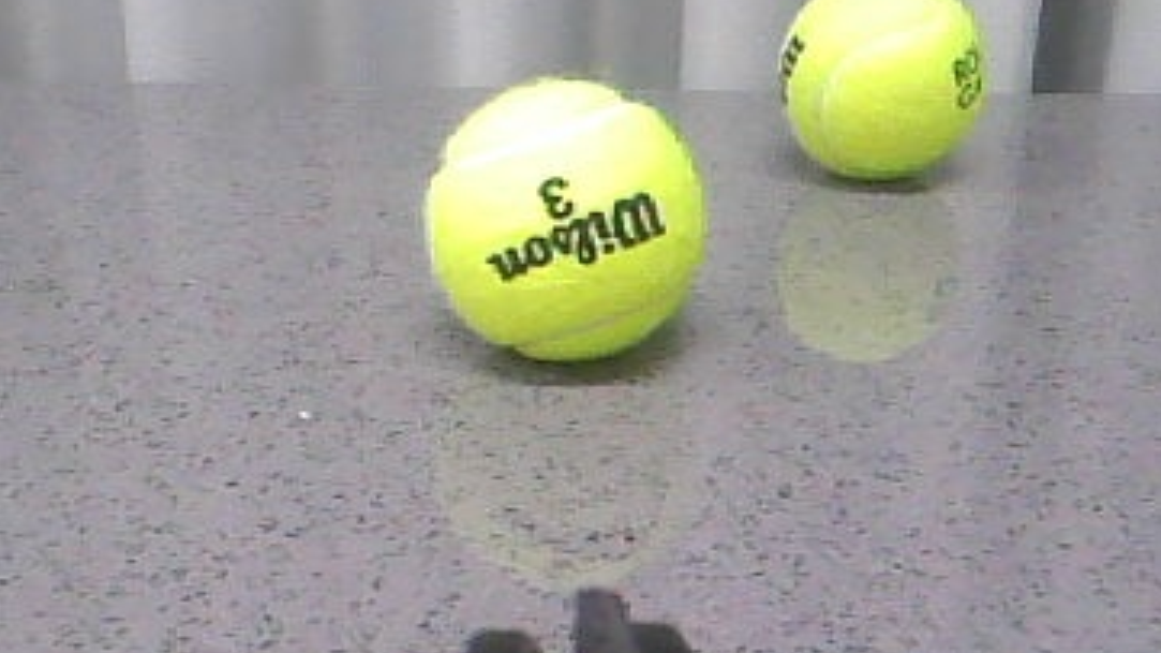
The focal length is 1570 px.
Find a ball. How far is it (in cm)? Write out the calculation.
Position in the image: (567, 194)
Opposite edges: (566, 78), (566, 358)
Size in pixels = 358 - 78 = 280 px
Physical size: about 6.7 cm
Depth = focal length * physical size / size in pixels = 1570 * 6.7 / 280 = 37.6 cm
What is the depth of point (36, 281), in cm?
44.9
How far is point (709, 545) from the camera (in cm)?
31.1
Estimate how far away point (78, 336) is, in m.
0.411
